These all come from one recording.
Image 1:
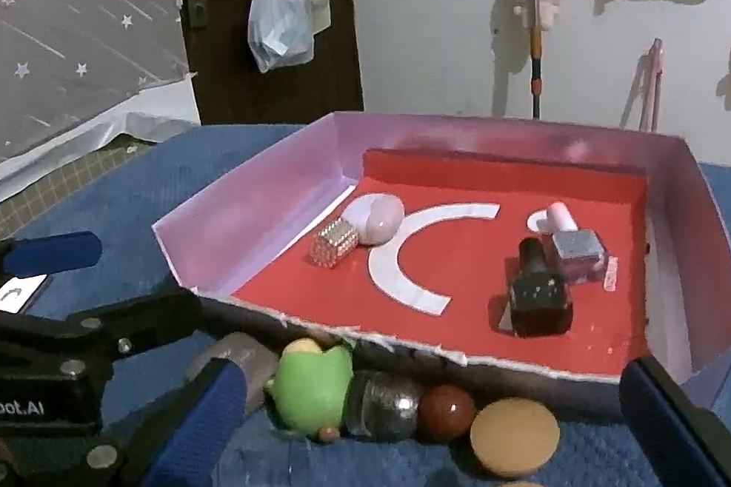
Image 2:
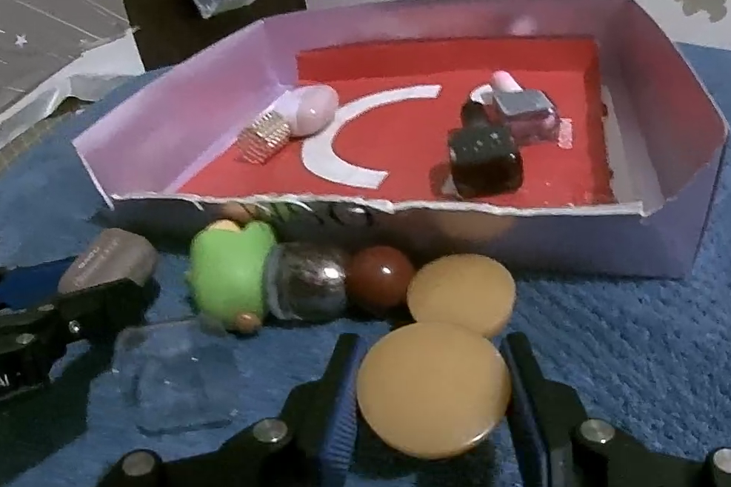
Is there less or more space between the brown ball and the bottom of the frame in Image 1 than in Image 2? less
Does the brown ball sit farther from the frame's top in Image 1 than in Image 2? yes
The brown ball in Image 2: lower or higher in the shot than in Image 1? higher
